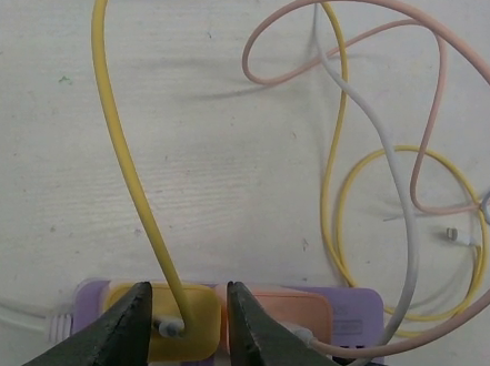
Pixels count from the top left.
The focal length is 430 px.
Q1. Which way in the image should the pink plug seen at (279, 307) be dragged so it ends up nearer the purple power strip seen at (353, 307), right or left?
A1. Right

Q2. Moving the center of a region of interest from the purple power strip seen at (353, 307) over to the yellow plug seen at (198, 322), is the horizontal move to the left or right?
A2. Left

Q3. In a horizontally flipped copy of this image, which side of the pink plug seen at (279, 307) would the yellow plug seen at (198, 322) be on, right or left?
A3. Right

